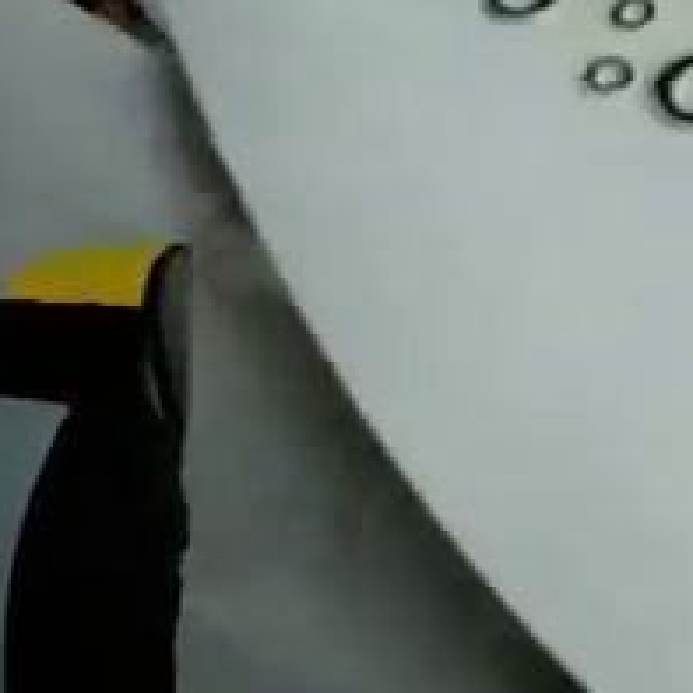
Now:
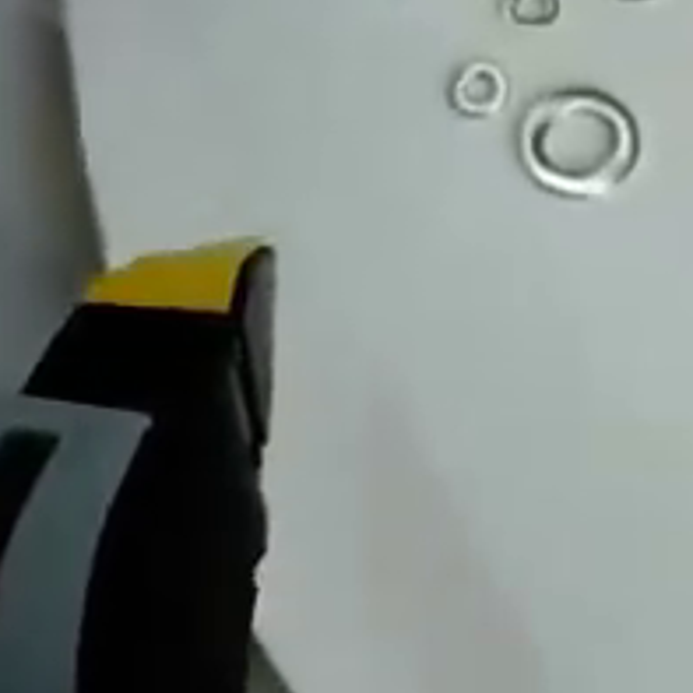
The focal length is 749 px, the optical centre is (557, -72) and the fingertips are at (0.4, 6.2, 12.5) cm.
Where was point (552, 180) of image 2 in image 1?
[684, 121]
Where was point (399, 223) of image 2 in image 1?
[556, 188]
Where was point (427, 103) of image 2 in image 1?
[563, 94]
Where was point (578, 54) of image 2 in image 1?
[679, 35]
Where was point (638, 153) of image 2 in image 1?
out of view
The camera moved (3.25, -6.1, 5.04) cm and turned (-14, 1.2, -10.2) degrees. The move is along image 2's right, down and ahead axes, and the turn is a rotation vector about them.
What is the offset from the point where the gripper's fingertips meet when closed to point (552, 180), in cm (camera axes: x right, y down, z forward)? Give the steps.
Same point in image 1: (684, 121)
Lens distortion: small
Without the rotation = (684, 121) rotated by (14, -1.2, 10.2) degrees = (645, -48)
Disparity in y = -48 − 180 = -228 px
Pixels from centre = -48 − (-72) = 24 px
Depth = (focal length × move down − pixels from centre × move ahead) / disparity = (749 × (-6.1) − 24 × 5.04) / (-228) = (-4568.9 − 120.96) / (-228) = -4689.86 / (-228) = 20.6 cm
Right of the camera ≈ -0.1 cm
Down from the camera ≈ 7.2 cm
From the fingertips = (right, down, depth) − fingertips = (-0.1, 7.2, 20.6) − (0.4, 6.2, 12.5) = (-0.5, 1.0, 8.1) cm
If I closed now, would that point be between the fingertips? no
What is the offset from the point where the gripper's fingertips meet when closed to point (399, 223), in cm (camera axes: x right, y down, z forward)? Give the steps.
Same point in image 1: (556, 188)
Lens distortion: large, but it mostly cancels out here
Without the rotation = (556, 188) rotated by (14, -1.2, 10.2) degrees = (513, -9)
Disparity in y = -9 − 223 = -232 px
Pixels from centre = -9 − (-72) = 63 px
Depth = (focal length × move down − pixels from centre × move ahead) / disparity = (749 × (-6.1) − 63 × 5.04) / (-232) = (-4568.9 − 317.52) / (-232) = -4886.42 / (-232) = 21.1 cm
Right of the camera ≈ -4.8 cm
Down from the camera ≈ 8.9 cm
From the fingertips = (right, down, depth) − fingertips = (-4.8, 8.9, 21.1) − (0.4, 6.2, 12.5) = (-5.2, 2.7, 8.6) cm
If I closed now, would that point be between the fingertips? no
